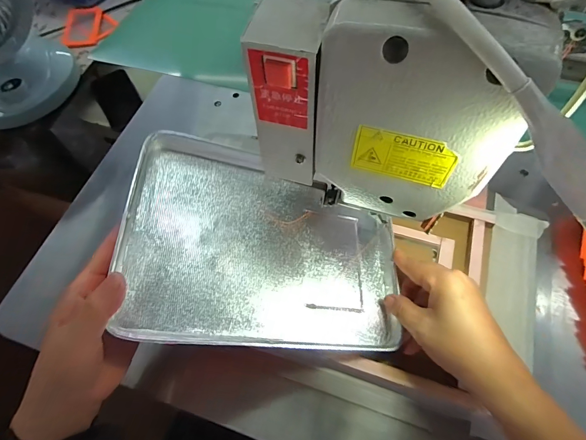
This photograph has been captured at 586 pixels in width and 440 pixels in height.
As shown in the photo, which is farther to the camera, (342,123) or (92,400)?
(92,400)

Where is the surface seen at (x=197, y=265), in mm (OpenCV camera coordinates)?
(-84, 40, 302)

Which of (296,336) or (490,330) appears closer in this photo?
(490,330)

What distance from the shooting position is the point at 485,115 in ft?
0.570

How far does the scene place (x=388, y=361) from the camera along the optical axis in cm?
32.3

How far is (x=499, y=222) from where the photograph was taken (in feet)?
1.279

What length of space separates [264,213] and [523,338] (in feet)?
0.920

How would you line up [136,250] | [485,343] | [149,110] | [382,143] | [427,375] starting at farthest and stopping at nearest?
[149,110], [427,375], [136,250], [485,343], [382,143]

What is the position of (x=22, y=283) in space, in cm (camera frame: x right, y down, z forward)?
(-29.8, 7.0, 37.8)

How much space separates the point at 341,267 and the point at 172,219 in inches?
6.74

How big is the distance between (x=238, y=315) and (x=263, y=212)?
10.4cm

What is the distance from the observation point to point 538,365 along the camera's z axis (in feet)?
1.058

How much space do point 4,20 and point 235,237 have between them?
1.564ft

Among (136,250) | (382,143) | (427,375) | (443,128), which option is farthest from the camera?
(427,375)

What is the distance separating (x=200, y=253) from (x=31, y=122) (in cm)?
44.3

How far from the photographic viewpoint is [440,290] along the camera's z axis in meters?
0.283

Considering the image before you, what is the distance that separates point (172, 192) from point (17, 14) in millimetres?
386

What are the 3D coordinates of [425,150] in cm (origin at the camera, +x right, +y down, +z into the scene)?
(7.8, -4.1, 20.2)

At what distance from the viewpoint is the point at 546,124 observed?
152 mm

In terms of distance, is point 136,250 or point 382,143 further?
point 136,250

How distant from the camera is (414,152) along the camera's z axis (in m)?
0.205

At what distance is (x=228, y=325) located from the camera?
0.290 meters

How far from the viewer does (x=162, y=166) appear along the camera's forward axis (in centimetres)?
32.1
